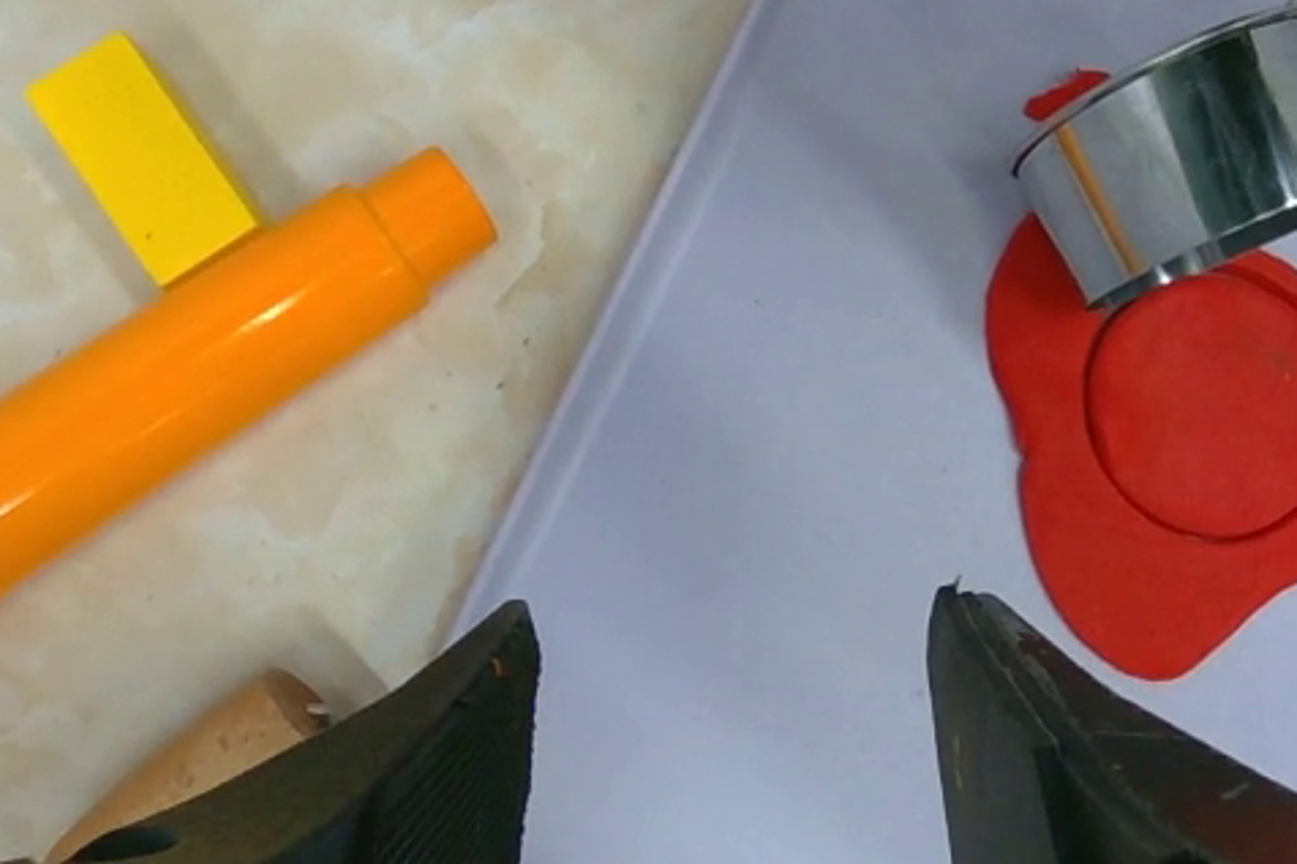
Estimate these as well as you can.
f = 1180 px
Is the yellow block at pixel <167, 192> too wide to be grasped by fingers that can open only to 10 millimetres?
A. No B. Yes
B
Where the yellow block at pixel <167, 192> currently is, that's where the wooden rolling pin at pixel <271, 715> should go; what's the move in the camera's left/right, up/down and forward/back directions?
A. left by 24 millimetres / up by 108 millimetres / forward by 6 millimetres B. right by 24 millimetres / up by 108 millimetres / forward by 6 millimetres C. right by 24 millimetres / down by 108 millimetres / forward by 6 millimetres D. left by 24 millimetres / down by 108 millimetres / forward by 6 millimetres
A
